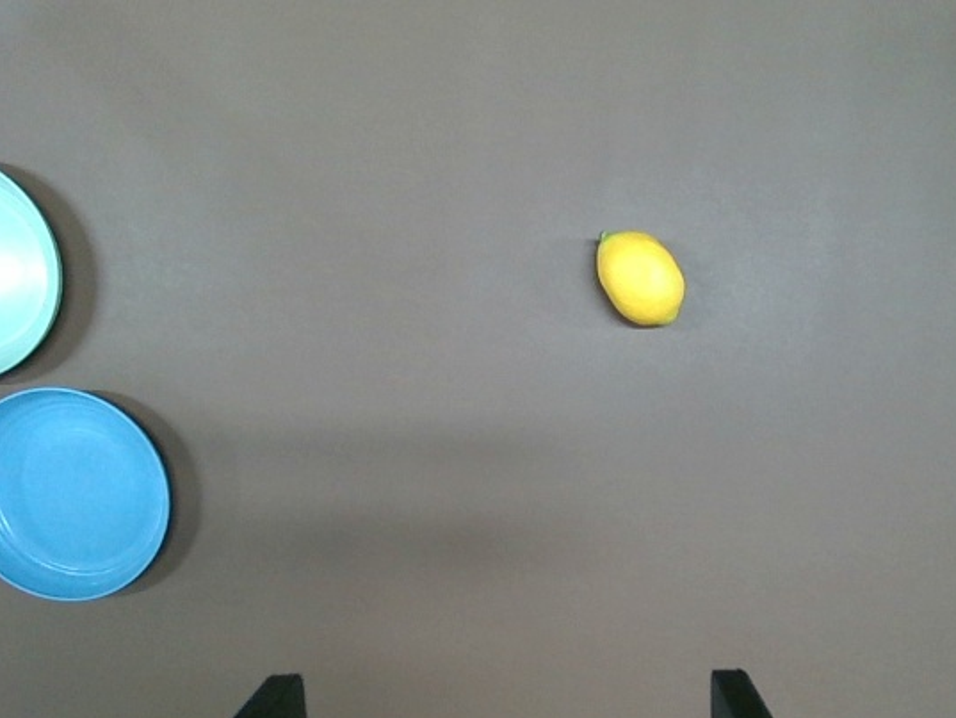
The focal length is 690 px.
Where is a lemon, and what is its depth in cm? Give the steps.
Pixel: (641, 277)
Edges: (640, 232), (640, 325)
Apparent size = 325 - 232 = 93 px
Physical size ≈ 7.5 cm
Depth = focal length · physical size / apparent size = 690 · 7.5 / 93 = 55.6 cm
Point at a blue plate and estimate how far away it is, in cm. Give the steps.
Pixel: (75, 480)
Edges: (76, 391), (76, 599)
Apparent size = 599 - 391 = 208 px
Physical size ≈ 19.7 cm
Depth = focal length · physical size / apparent size = 690 · 19.7 / 208 = 65.4 cm
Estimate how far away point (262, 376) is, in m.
0.631
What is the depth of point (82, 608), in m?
0.668
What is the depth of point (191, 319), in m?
0.626
